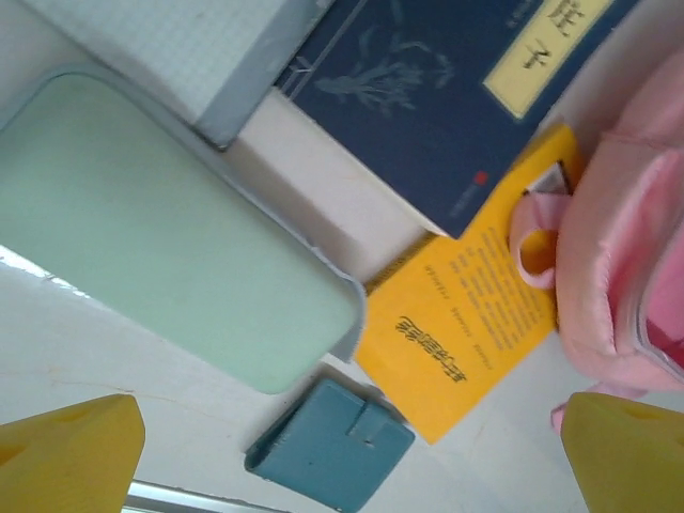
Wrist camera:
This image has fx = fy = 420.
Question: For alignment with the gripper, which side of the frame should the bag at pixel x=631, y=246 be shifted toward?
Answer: left

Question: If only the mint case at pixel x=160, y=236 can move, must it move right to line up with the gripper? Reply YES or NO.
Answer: YES

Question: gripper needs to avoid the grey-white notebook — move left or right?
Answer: right

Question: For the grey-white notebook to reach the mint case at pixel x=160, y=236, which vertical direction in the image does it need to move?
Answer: down

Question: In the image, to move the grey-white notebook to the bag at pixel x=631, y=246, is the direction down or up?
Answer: down

